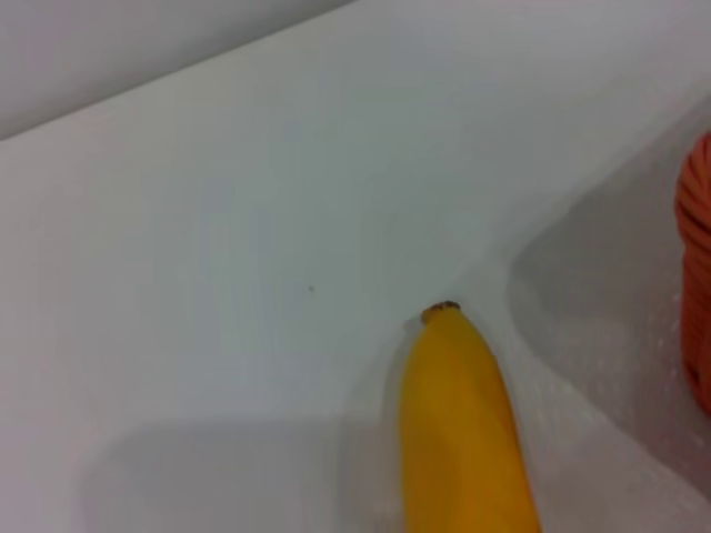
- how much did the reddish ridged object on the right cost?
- Can't tell the price from a photo.
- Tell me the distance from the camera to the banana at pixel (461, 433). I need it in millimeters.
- ~201 millimeters
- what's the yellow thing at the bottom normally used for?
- It looks like a banana, which is normally eaten as food.
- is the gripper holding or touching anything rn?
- Can't tell, no gripper clearly visible.
